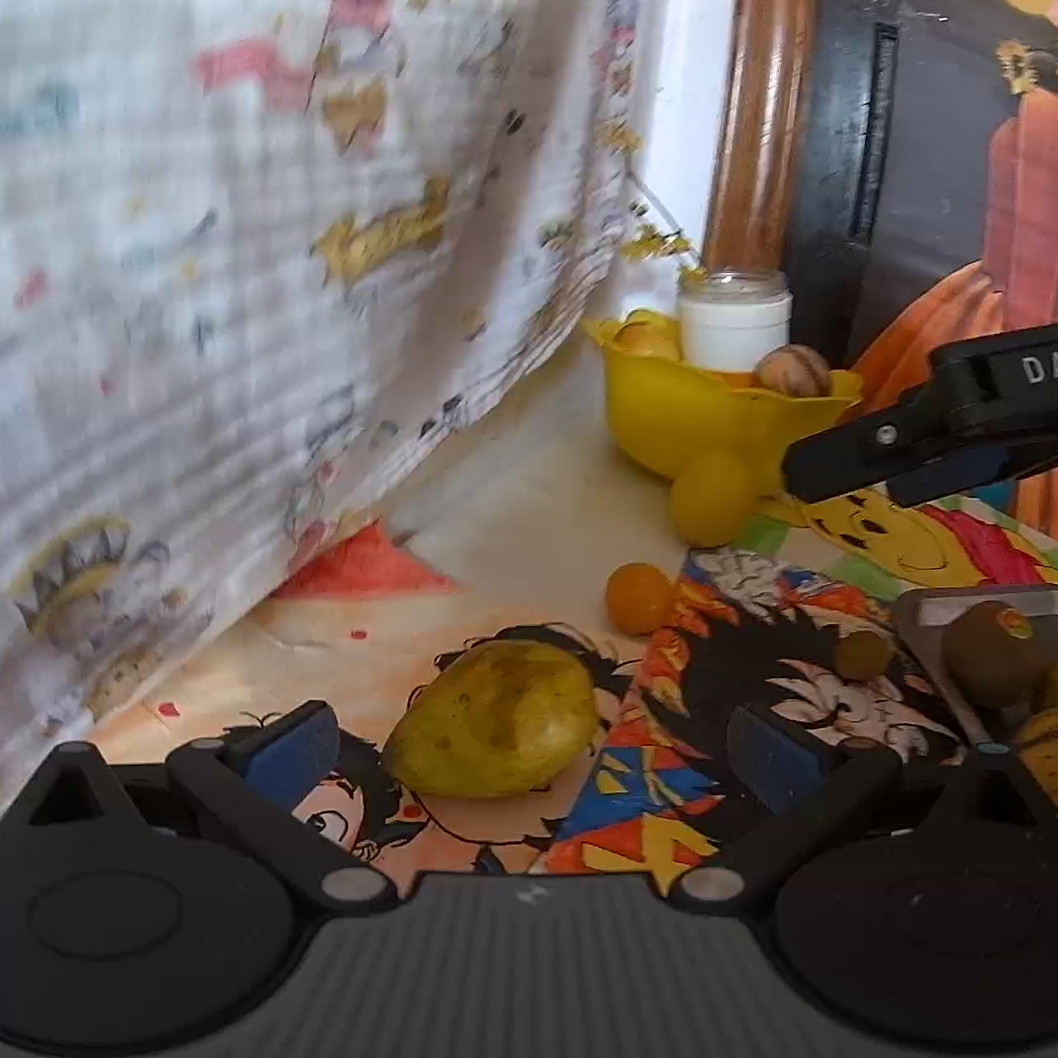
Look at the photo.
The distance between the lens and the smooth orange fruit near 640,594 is 28.2 centimetres.
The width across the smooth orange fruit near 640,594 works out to 3.2 centimetres.
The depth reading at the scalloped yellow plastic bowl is 38.6 centimetres.
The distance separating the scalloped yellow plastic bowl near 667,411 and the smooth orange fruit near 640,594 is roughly 15.8 centimetres.
